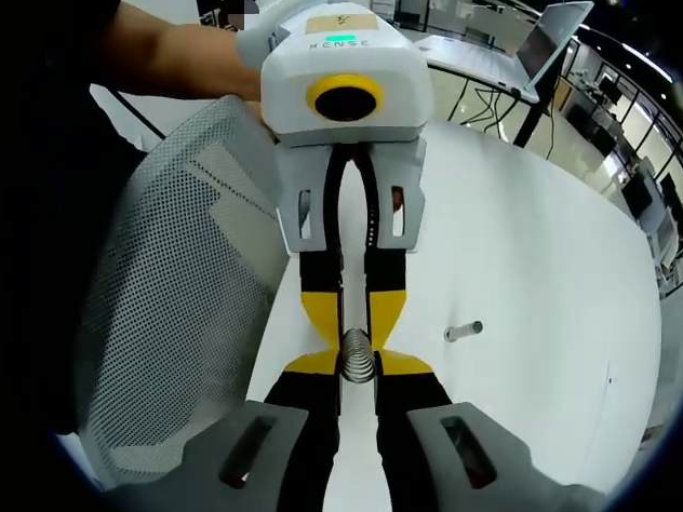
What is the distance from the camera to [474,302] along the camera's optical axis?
22.5 centimetres

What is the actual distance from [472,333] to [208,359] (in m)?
0.258

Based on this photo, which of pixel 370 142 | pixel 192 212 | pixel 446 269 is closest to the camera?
pixel 370 142

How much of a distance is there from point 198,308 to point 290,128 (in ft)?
0.632

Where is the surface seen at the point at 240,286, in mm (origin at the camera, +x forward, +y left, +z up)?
(242, 115, -35)

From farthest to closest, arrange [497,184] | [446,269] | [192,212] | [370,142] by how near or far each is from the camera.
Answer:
[497,184] > [446,269] > [192,212] > [370,142]

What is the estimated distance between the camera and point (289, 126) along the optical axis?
8.3cm

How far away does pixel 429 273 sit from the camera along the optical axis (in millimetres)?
244

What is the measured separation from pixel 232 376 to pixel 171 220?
0.615ft

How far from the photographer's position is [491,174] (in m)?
0.312

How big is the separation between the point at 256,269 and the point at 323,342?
11.8 centimetres

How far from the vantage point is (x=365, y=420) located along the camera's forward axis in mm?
179

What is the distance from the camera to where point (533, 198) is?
0.952 feet

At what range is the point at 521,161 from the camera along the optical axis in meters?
0.332

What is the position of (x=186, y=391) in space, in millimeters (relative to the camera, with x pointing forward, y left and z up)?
(164, 161, -139)

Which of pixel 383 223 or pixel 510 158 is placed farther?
pixel 510 158

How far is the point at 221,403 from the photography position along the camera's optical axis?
20.1 centimetres

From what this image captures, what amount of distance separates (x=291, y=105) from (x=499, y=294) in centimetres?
28.0

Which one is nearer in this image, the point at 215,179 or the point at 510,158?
the point at 215,179

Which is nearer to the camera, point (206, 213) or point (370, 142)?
point (370, 142)

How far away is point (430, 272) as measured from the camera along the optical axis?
24.4 cm

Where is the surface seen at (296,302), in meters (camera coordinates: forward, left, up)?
(0.238, 0.048, -0.050)

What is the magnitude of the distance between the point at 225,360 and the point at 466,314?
10.82 inches
